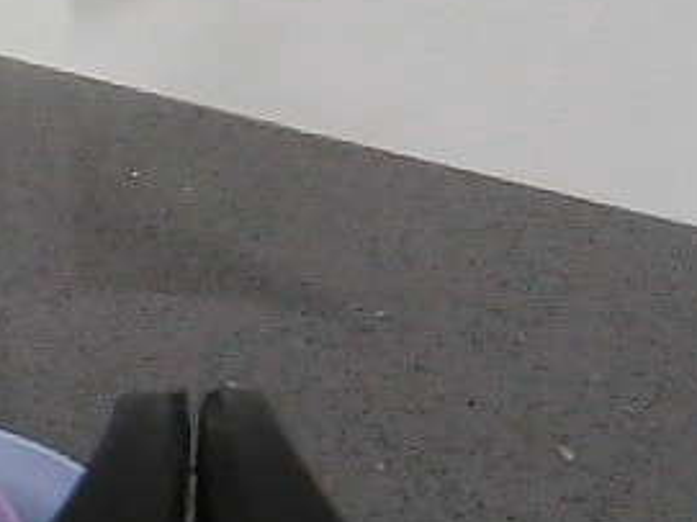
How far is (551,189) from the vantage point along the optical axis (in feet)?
2.269

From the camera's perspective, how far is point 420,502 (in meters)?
0.491

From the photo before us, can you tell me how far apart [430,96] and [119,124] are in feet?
0.581

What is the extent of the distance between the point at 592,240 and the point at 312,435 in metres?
0.209

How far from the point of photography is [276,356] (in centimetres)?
55.5

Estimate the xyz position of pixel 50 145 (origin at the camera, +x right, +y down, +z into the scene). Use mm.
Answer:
(-163, -63, 691)

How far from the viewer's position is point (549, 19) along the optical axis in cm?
64.4

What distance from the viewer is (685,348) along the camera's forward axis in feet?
1.929

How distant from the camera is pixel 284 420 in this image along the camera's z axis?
20.51 inches

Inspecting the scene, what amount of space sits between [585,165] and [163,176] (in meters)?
0.219

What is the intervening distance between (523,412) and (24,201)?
0.272m

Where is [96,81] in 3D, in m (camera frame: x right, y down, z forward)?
(-0.151, -0.109, 0.760)

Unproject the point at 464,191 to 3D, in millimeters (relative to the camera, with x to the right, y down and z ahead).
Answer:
(61, -37, 686)

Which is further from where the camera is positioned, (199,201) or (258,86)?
(258,86)

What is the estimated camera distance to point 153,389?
1.738ft

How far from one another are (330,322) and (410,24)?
0.595 ft

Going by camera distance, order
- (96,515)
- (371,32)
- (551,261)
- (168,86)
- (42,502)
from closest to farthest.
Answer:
(96,515)
(42,502)
(551,261)
(371,32)
(168,86)

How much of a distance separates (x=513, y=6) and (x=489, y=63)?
34mm

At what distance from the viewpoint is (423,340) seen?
0.575 metres

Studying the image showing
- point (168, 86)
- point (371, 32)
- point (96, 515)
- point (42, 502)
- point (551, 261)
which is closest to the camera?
point (96, 515)

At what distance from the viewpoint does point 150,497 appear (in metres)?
0.095
